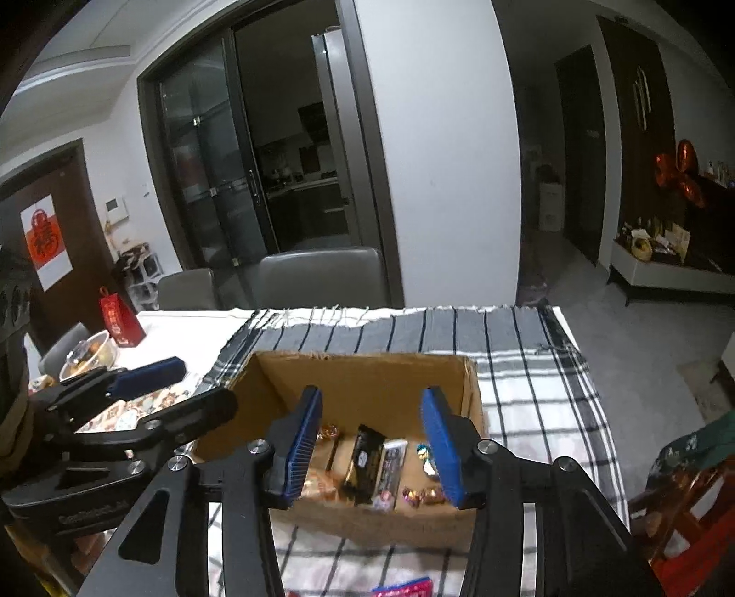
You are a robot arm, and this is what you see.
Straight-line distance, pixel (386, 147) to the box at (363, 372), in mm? They're about 1116 millimetres apart.
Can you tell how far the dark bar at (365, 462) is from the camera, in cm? Looks like 29.9 centimetres.
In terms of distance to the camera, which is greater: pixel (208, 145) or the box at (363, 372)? It would be pixel (208, 145).
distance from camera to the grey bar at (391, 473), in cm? Looks like 28.5 centimetres.
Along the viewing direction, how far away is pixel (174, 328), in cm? 72.9 centimetres from the camera.
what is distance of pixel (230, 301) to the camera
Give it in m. Close to 1.962 metres.
